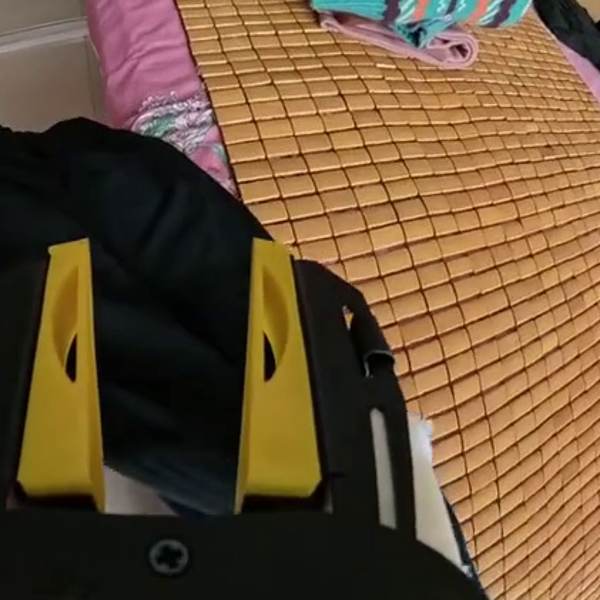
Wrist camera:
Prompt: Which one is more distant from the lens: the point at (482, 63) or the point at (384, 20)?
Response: the point at (482, 63)

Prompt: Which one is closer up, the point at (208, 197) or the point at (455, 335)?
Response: the point at (208, 197)

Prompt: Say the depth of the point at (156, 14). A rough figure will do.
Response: around 17 inches

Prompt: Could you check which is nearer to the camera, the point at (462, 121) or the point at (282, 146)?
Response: the point at (282, 146)

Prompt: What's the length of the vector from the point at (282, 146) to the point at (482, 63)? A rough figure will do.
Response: around 18 inches

